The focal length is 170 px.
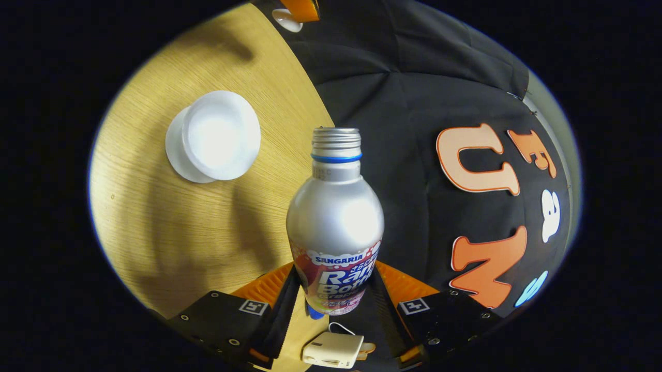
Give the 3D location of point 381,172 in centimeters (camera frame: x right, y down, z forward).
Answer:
(19.7, -12.2, 59.4)

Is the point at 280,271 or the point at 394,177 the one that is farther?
the point at 394,177

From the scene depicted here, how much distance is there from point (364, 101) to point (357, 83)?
0.113m

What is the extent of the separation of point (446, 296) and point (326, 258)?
0.256 ft

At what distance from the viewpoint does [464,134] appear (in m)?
0.417

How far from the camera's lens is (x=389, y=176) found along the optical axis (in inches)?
22.92

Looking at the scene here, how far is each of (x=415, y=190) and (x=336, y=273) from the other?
54.6cm

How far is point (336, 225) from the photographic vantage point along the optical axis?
84mm

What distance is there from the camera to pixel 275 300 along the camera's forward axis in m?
0.082

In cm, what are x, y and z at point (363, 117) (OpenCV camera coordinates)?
(14.4, -38.0, 58.9)

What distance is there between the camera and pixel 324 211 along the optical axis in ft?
0.278

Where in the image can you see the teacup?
[221,135]

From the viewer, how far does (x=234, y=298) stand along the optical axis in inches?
2.75

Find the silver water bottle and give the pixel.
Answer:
[335,217]

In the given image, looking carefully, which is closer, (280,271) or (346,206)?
(346,206)

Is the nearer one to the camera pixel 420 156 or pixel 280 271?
pixel 280 271

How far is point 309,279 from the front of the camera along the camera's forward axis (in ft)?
0.353

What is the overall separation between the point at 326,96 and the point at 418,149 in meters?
0.474

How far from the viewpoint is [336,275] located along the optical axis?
97mm

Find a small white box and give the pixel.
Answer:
(332, 350)
